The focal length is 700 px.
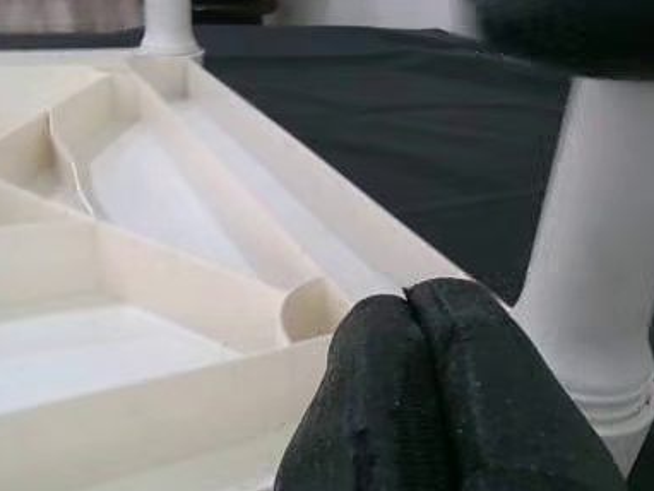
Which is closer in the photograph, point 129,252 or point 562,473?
point 562,473

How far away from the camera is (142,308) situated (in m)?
0.273

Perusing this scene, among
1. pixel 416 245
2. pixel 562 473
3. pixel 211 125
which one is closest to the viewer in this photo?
pixel 562 473

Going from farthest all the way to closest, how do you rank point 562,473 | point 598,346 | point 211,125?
1. point 211,125
2. point 598,346
3. point 562,473

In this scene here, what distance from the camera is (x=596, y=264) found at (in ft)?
0.609

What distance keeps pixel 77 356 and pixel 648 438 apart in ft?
0.658

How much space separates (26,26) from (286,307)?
127.1cm

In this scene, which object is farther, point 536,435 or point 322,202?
point 322,202

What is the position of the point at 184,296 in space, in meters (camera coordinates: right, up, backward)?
(-0.052, -0.019, -0.261)

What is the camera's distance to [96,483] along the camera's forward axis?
16.0cm

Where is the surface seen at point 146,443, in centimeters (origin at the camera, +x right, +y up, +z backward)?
(-4.2, -4.7, -16.6)

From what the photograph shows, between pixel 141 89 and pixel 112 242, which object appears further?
pixel 141 89

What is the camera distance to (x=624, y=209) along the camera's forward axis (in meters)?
0.176

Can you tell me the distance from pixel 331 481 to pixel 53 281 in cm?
23.6

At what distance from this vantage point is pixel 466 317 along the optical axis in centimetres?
8.0

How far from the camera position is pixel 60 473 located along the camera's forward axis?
0.158m

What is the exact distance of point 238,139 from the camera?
1.392 feet

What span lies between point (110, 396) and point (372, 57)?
26.84 inches

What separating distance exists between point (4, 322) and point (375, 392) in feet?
0.756

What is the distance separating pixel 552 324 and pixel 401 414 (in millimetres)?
144

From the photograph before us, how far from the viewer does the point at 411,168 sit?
18.56 inches

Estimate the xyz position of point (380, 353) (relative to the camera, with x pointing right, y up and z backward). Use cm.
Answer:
(0.6, -1.2, -7.6)

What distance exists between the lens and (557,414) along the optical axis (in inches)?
2.59
